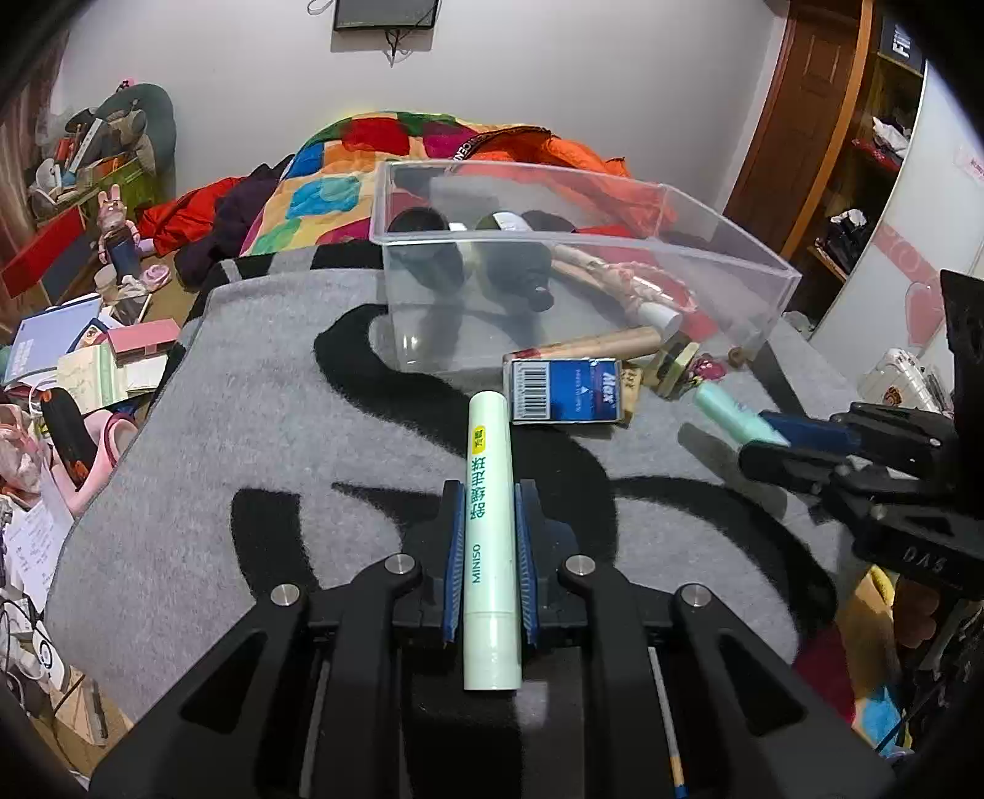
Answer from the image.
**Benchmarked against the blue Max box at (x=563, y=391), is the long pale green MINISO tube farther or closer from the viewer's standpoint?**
Closer.

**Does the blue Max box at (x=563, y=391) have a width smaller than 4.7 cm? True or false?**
True.

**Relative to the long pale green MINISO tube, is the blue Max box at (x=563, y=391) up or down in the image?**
Up.

